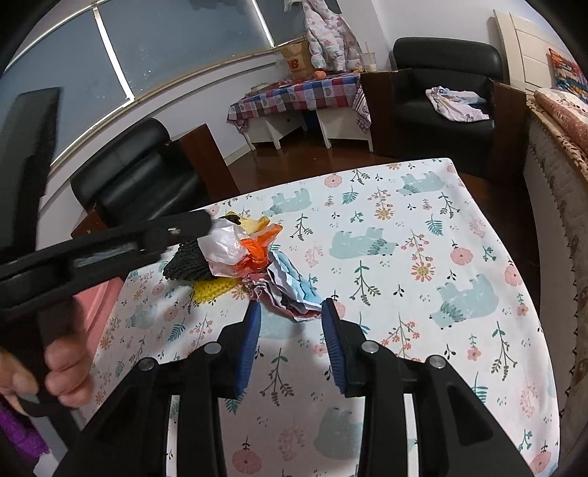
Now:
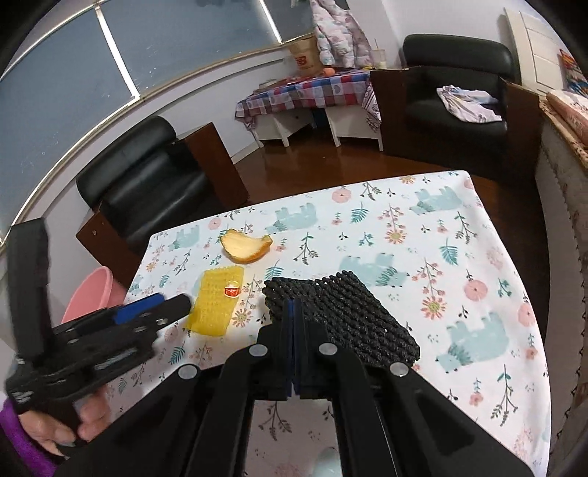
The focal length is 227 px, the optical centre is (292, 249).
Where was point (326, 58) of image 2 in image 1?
[318, 61]
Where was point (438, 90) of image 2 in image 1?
[427, 91]
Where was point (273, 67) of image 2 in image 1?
[265, 71]
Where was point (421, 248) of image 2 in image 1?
[408, 222]
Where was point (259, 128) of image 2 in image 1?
[251, 131]
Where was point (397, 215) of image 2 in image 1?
[385, 196]
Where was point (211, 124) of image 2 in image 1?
[205, 125]
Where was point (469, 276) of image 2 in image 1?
[454, 244]
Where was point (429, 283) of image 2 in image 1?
[417, 251]
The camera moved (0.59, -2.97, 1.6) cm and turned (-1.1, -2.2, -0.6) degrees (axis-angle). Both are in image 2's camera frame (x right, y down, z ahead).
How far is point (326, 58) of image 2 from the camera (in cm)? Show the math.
Match in image 1: (318, 61)
Lens distortion: too large to triangulate
Depth ≈ 114.9 cm
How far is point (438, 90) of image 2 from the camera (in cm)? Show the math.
Match in image 1: (427, 91)
Lens distortion: too large to triangulate
Depth ≈ 83.9 cm
